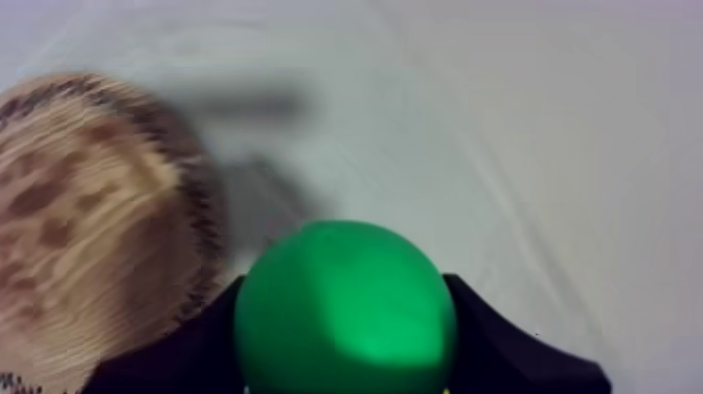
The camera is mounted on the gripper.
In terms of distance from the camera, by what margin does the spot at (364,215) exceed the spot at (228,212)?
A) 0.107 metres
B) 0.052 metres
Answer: B)
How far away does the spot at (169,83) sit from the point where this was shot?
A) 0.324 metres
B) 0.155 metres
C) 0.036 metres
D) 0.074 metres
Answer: A)
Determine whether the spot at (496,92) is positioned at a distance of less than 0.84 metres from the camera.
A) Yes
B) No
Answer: A)
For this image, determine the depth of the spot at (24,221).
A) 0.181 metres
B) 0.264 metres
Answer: B)
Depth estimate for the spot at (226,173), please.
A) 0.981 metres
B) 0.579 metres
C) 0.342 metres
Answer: C)
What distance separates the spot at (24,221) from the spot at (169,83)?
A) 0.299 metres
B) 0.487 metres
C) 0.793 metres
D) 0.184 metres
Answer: D)
